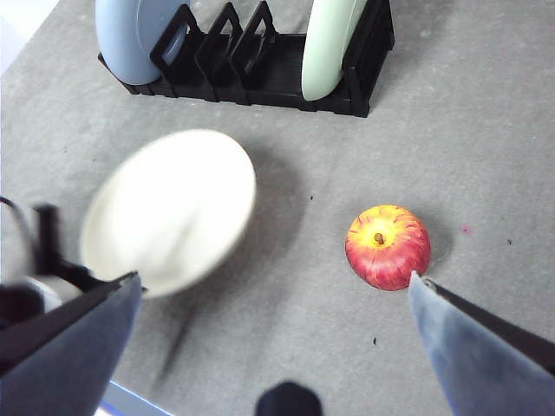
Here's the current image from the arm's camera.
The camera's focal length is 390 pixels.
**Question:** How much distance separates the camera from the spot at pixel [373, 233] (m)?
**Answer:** 0.333 metres

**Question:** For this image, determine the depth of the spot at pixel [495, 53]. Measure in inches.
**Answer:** 17.4 inches

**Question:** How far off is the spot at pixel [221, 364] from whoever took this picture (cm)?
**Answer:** 38.8 centimetres

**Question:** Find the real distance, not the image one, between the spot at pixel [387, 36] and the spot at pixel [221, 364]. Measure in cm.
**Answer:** 41.8 centimetres

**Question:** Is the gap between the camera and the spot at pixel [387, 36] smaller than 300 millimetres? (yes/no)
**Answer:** no

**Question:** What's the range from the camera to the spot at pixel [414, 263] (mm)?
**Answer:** 315 millimetres

